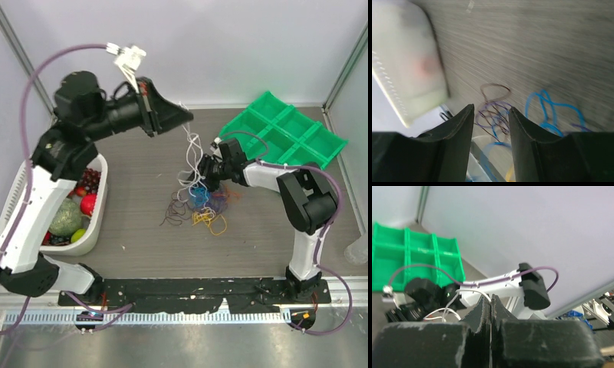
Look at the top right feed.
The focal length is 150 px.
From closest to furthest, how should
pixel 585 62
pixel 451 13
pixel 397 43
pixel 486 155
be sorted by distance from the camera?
pixel 585 62 < pixel 451 13 < pixel 397 43 < pixel 486 155

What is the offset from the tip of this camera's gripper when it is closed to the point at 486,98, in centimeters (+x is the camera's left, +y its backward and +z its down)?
(0.9, -11.5, -0.5)

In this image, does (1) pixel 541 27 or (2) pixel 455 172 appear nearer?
(2) pixel 455 172

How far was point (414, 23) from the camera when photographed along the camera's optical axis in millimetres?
320

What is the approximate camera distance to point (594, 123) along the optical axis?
118 mm

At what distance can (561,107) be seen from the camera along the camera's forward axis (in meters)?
0.139

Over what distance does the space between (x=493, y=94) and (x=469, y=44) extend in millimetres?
88

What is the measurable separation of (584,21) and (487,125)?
0.258 meters

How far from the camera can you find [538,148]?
58 mm

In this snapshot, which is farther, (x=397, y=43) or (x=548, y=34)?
(x=397, y=43)

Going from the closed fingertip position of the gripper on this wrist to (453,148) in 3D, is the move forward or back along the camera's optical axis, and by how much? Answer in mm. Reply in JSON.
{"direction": "back", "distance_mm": 68}

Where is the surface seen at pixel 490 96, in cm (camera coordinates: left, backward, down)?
(0.6, -25.0, 0.9)

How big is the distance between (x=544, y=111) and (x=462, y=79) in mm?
217

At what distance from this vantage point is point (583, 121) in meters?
0.126

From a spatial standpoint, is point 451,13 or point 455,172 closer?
point 455,172

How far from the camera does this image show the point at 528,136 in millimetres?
75

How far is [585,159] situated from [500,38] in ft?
0.518

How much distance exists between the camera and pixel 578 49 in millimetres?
106

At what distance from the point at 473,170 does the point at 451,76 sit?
0.486 metres

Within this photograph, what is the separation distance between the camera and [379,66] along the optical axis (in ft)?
0.959

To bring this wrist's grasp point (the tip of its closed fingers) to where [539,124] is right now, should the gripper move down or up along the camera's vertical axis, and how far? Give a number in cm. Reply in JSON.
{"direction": "down", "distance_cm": 2.2}

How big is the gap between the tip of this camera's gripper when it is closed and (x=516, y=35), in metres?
0.078

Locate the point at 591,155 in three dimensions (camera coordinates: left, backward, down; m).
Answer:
(-0.022, -0.033, 0.015)

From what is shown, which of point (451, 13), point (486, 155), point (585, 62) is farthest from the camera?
point (486, 155)

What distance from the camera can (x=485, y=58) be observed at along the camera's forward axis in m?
0.216

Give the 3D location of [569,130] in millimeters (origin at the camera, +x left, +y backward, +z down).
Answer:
(-73, -141, 38)

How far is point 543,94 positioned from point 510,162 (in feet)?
0.647
